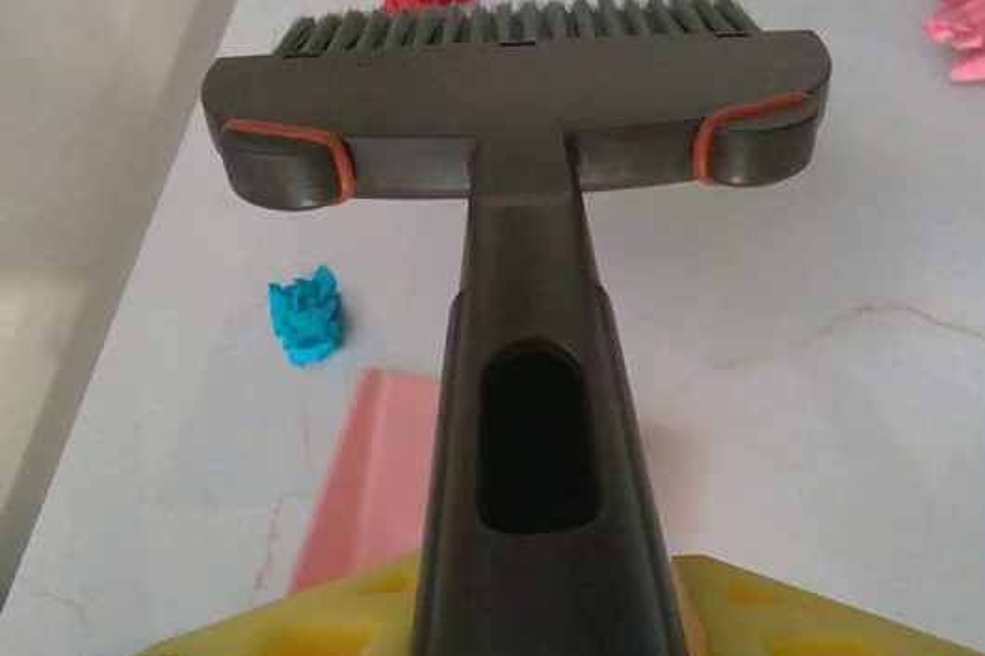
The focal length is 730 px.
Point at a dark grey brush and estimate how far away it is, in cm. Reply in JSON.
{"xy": [686, 13], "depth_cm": 17.3}
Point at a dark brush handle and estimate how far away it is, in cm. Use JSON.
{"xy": [547, 584], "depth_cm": 6.2}
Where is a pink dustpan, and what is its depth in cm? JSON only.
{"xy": [368, 519], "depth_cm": 31.5}
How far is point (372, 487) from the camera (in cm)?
31.7
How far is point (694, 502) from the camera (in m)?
0.247
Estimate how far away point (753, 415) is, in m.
0.242
